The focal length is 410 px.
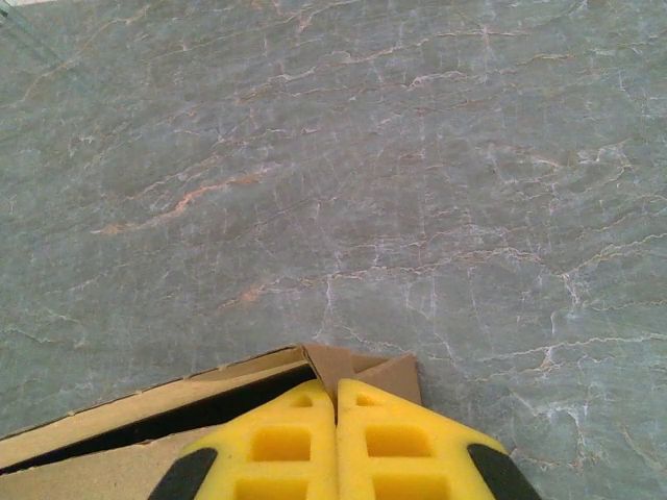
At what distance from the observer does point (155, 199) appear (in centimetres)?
36.2

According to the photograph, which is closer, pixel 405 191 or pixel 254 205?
pixel 405 191

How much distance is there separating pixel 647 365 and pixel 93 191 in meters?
0.454

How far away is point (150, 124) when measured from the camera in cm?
40.1

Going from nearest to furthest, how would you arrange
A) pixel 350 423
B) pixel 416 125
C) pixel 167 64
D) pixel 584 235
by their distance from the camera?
pixel 350 423, pixel 584 235, pixel 416 125, pixel 167 64

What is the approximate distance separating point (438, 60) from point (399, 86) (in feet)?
0.117

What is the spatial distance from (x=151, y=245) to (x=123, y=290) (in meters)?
0.043

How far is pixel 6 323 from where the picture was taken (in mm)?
368

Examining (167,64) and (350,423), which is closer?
(350,423)

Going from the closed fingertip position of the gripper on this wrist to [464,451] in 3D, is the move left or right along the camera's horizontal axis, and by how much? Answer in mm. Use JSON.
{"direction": "right", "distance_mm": 19}

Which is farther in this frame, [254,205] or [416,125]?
[254,205]

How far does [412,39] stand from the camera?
0.332m

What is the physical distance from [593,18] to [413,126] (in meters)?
0.146

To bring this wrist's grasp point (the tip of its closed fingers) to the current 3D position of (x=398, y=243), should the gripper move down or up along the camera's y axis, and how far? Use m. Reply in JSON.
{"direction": "up", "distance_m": 0.037}

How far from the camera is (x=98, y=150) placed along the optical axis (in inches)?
16.25

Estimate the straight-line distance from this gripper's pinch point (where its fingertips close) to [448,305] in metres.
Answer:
0.170

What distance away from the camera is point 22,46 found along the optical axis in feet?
1.778

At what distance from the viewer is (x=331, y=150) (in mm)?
318

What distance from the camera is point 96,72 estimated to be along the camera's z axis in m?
0.464

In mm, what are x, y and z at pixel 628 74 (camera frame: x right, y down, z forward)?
(191, -113, 264)

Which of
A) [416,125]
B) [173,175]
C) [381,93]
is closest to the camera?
[416,125]

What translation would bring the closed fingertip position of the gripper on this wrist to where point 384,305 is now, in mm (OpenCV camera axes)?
(29, 3, 169)

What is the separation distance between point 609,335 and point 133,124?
436mm

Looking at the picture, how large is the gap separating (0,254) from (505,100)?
486mm

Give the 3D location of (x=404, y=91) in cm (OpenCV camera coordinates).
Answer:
(5.2, -12.1, 31.6)

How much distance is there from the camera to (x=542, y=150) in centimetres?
26.5

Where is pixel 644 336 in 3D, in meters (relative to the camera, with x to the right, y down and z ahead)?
(0.161, 0.048, 0.212)
